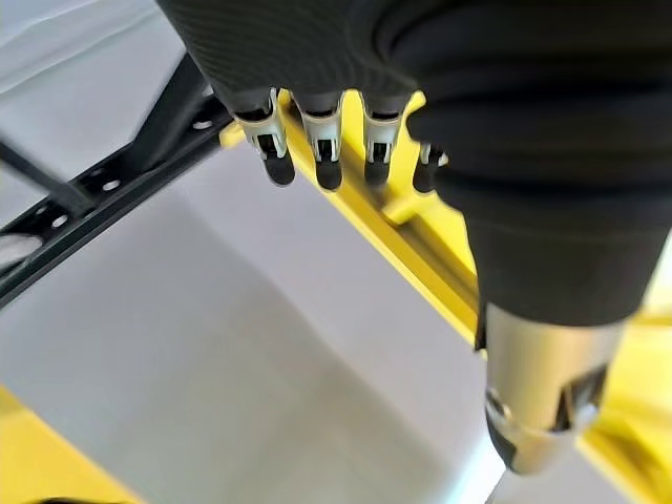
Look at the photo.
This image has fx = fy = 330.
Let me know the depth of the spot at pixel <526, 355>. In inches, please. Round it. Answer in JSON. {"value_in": 3}
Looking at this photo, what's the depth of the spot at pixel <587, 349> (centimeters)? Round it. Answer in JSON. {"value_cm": 7}
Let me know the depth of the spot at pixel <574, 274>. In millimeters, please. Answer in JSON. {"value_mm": 59}
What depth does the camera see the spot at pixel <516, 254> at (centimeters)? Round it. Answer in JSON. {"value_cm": 6}
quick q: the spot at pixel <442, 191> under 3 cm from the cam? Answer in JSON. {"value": false}
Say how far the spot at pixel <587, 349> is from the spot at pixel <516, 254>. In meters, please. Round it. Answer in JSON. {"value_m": 0.03}
